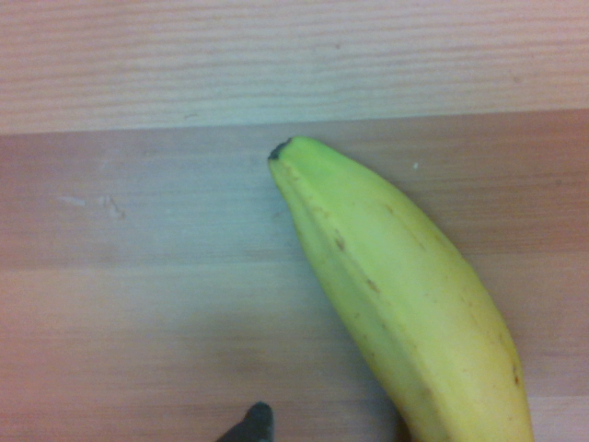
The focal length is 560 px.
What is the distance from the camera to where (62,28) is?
14.3 cm

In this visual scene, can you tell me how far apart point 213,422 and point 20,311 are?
58 millimetres

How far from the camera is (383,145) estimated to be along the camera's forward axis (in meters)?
0.142

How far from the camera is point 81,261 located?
147mm

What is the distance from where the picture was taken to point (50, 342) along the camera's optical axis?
0.486ft

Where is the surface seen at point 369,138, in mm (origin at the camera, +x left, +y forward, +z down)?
(-19, 142, -21)

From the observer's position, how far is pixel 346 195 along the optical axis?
115 millimetres

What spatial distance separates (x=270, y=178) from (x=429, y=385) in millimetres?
65

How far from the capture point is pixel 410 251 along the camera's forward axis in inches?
4.35

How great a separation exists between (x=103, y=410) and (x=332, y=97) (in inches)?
3.99

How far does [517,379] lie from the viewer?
11.2 centimetres

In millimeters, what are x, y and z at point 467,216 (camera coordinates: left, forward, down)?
(-44, 142, -1)

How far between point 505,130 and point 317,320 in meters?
0.068

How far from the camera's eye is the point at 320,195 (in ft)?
0.379

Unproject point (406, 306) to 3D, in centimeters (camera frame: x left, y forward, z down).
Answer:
(-2.2, 10.8, 1.6)

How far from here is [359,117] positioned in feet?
0.465

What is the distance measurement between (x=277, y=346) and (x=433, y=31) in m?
0.090

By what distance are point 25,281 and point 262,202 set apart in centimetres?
6.6
